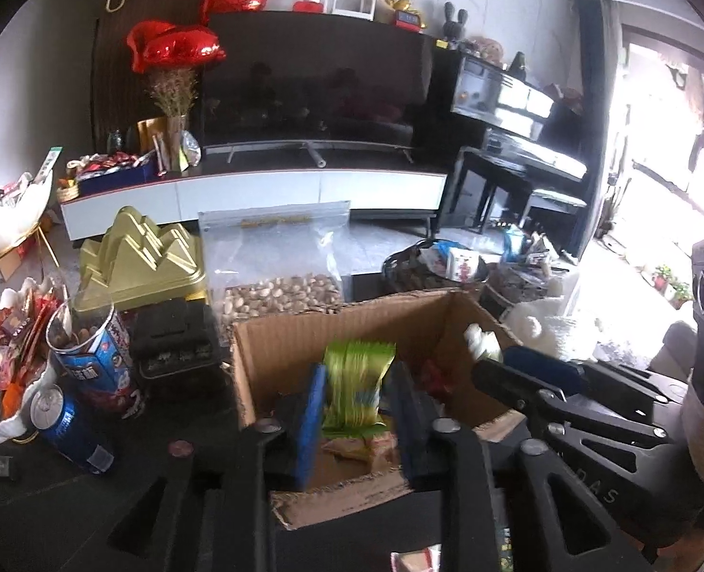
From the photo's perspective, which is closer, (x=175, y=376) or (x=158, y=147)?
(x=175, y=376)

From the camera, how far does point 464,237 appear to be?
1731mm

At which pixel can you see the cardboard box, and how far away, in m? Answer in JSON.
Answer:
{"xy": [283, 349], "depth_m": 0.257}

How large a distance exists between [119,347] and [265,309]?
225mm

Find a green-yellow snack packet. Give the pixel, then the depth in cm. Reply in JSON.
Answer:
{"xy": [355, 383], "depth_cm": 11.6}

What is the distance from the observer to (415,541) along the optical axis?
0.679 ft

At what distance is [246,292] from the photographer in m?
0.433

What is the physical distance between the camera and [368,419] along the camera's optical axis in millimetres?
113

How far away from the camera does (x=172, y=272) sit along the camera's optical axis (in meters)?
0.322

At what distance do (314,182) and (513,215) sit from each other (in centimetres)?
118.1

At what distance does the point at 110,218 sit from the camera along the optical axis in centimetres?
95.9

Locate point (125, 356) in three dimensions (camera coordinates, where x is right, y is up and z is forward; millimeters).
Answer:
(-246, -74, 242)

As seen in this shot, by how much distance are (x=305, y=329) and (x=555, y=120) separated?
2364 mm

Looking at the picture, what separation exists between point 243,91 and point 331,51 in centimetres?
46.8

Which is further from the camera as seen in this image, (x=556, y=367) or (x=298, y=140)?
(x=298, y=140)

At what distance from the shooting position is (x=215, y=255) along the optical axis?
36.5cm

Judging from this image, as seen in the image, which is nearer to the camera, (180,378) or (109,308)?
(109,308)

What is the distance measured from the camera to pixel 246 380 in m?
0.246

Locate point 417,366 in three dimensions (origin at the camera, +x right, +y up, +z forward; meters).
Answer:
(0.083, -0.101, 0.355)
